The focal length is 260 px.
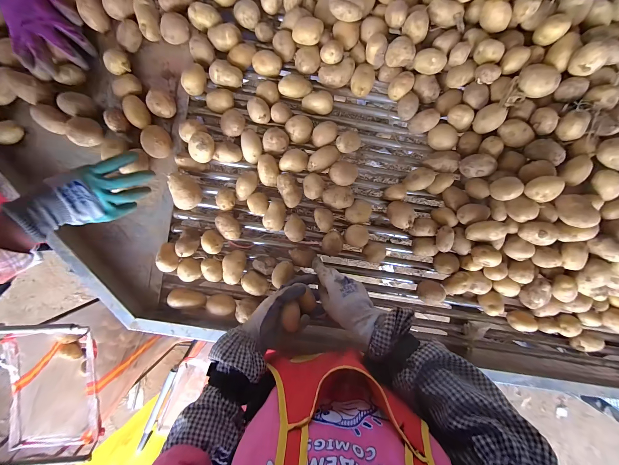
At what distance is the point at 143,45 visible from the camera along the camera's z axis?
537mm

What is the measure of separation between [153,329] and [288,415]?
353 mm

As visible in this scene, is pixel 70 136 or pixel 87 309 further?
pixel 87 309

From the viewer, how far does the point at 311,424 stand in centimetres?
28.6

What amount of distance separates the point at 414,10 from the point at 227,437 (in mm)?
773

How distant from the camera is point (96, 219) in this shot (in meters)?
0.448

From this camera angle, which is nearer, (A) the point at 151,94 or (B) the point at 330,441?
(B) the point at 330,441

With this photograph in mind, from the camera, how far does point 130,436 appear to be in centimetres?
82.5

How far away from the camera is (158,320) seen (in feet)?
1.776

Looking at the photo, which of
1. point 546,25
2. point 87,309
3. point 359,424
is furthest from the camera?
point 87,309

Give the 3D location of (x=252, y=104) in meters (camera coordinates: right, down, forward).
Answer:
(-0.112, -0.250, 0.513)

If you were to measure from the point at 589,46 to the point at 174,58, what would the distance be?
0.744 m

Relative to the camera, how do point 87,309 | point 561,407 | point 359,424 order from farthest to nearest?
point 561,407 → point 87,309 → point 359,424

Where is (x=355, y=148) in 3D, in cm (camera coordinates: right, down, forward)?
(9.3, -17.0, 53.2)

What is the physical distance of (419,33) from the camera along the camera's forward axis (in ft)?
1.562

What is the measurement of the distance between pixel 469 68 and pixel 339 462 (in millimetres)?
635

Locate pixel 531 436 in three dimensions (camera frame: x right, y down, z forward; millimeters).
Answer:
(246, 226, 291)

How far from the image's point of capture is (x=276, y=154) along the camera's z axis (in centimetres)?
53.0

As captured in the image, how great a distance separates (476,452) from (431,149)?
1.641 ft

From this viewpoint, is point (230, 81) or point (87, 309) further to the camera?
point (87, 309)

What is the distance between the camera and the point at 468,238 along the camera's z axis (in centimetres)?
51.0

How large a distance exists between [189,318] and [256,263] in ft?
0.633

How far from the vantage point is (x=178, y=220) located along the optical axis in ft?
1.890
